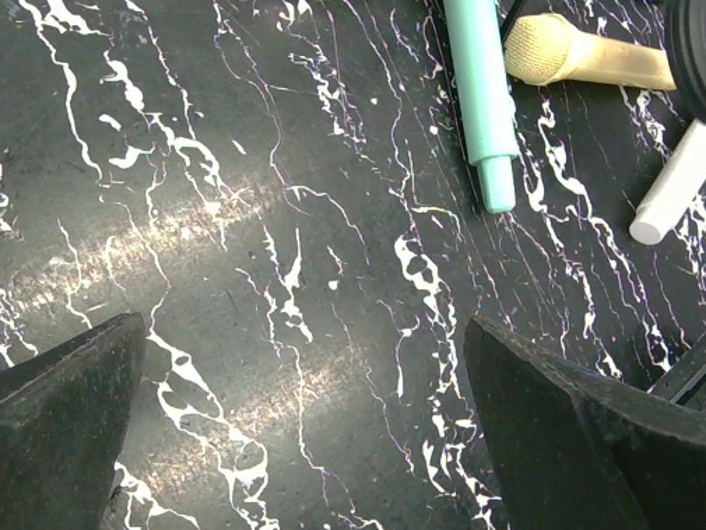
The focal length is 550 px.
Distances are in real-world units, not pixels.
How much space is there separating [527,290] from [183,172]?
252 mm

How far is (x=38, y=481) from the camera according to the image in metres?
0.088

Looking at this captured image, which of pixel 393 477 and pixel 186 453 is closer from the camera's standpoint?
pixel 186 453

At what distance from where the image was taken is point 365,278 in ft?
1.096

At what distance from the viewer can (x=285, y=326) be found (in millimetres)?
303

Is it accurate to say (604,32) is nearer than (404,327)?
No

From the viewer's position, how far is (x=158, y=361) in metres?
0.266

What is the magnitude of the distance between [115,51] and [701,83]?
0.353m

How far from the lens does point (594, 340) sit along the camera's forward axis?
429mm

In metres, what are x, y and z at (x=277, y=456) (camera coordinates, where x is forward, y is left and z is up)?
(0.290, 0.040, -0.102)

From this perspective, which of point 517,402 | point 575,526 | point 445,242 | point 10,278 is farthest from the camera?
point 445,242

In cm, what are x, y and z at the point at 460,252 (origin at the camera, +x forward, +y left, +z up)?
(37.5, -7.2, 0.9)

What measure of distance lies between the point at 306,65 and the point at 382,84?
55 millimetres

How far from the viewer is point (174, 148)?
0.938 ft

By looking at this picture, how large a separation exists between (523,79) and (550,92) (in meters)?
0.054

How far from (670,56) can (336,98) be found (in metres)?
0.217

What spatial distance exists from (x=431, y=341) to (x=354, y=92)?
166mm

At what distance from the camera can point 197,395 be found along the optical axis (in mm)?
273

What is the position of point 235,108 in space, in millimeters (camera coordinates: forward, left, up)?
(308, 67, 89)

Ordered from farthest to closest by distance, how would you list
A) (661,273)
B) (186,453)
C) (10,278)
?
(661,273), (186,453), (10,278)

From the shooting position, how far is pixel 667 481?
0.231 ft

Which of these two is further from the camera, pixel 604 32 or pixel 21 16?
pixel 604 32

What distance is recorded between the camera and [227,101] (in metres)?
0.306
